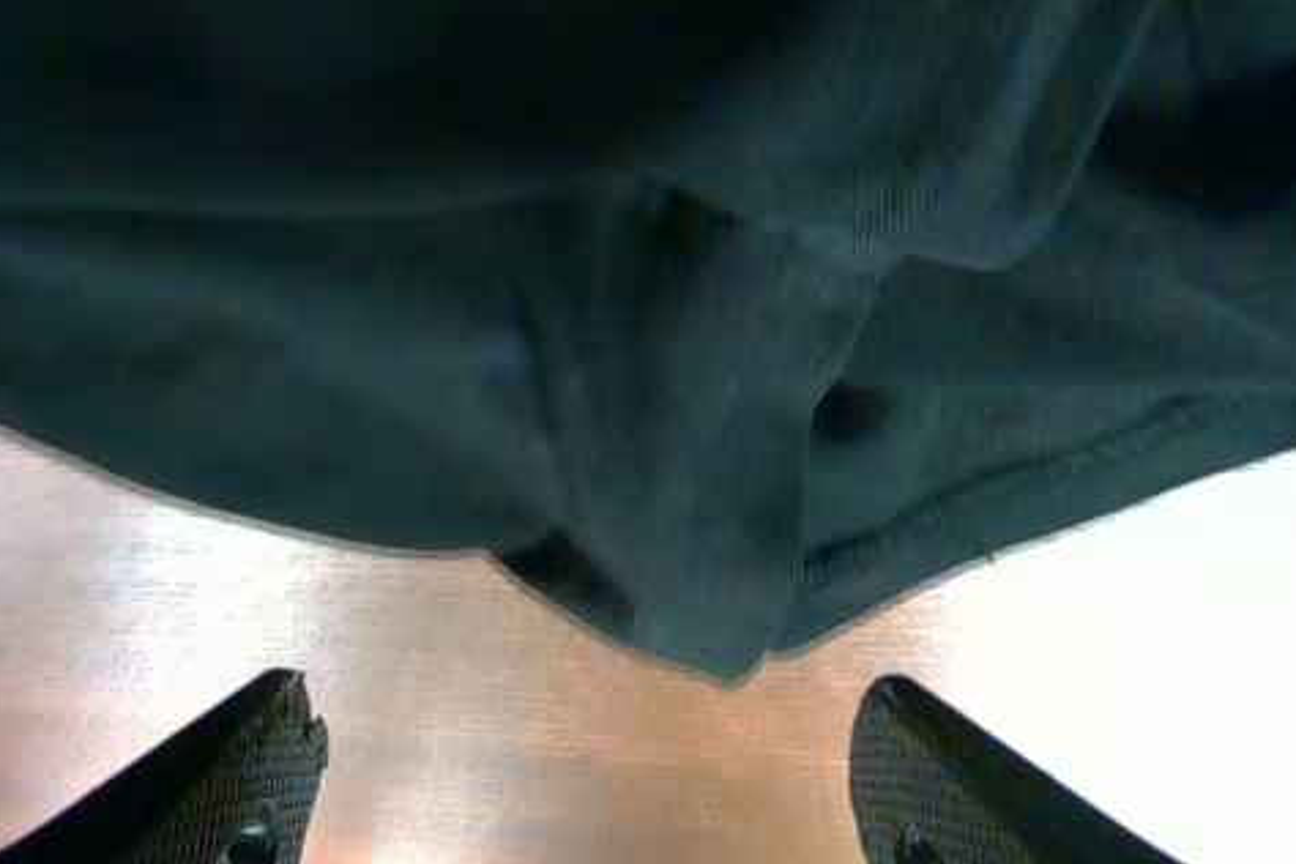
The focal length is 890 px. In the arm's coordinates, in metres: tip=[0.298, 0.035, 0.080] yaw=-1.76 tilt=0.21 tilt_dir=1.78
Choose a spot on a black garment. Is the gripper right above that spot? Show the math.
Black garment: pixel (709, 255)
Spot straight below the gripper: (657, 417)
Offset right in the image: about 0.007 m
Offset up in the image: about 0.028 m
Image right, in the arm's axes = (cos(yaw), sin(yaw)) = (cos(-1.76), sin(-1.76)) = (-0.188, -0.982)
Image up, in the arm's axes = (-sin(yaw), cos(yaw)) = (0.982, -0.188)
Move = offset right * image right + offset up * image up = 0.007 * (-0.188, -0.982) + 0.028 * (0.982, -0.188) = (0.026, -0.012) m
Target = tip + move = (0.298, 0.035) + (0.026, -0.012) = (0.324, 0.023) m
Length of the move = sqrt(0.026^2 + (-0.012)^2) = 0.029 m
Lined up (within 0.02 m)? 0.029 >= 0.02, so no
